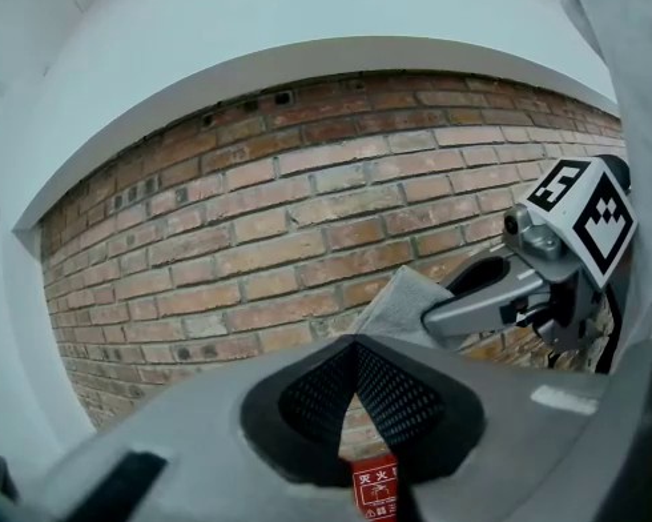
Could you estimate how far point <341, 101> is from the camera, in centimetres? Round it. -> Maybe 38cm.
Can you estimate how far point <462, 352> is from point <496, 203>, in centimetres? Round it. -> Roughly 37cm in a straight line.
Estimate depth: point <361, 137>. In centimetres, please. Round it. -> About 38cm from the camera.
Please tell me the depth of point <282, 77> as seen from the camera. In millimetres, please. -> About 319mm from the camera.
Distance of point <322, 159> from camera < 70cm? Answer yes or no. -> yes
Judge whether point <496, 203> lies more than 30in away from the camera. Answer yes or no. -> no
